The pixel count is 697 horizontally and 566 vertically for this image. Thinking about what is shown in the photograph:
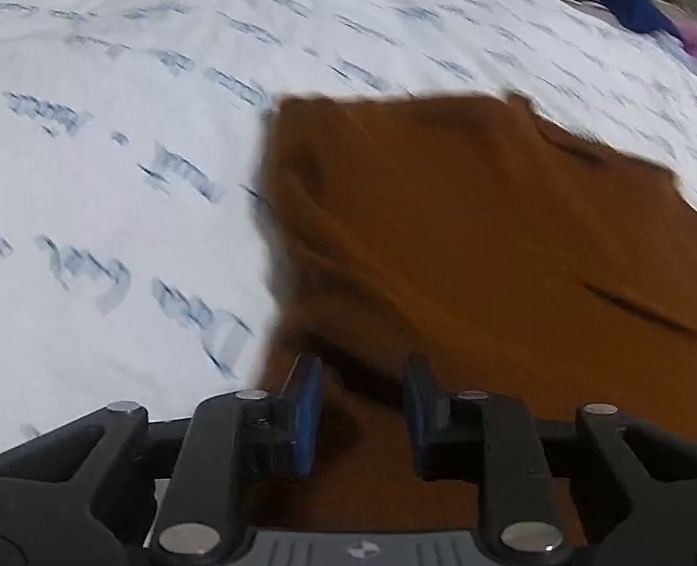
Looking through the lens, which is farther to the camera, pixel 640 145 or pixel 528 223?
pixel 640 145

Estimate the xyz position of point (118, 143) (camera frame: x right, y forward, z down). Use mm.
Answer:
(-95, 223, -56)

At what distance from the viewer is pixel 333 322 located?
20.6 cm

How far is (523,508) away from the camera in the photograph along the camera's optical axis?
2.69 inches

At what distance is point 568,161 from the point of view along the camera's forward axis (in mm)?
358

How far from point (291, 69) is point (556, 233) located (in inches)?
6.60

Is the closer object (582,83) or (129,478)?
(129,478)

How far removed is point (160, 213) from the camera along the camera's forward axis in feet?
0.701

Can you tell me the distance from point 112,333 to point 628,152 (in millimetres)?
398

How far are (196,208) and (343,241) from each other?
0.059m

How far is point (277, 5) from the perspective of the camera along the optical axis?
1.177 feet

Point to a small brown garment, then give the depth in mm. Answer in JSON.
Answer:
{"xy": [525, 254], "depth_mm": 272}

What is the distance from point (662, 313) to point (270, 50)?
0.258 metres

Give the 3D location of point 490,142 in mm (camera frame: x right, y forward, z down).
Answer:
(81, 322, -80)

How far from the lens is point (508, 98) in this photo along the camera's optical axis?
361 mm

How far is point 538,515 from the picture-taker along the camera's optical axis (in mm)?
67

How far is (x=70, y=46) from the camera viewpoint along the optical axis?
0.250 metres
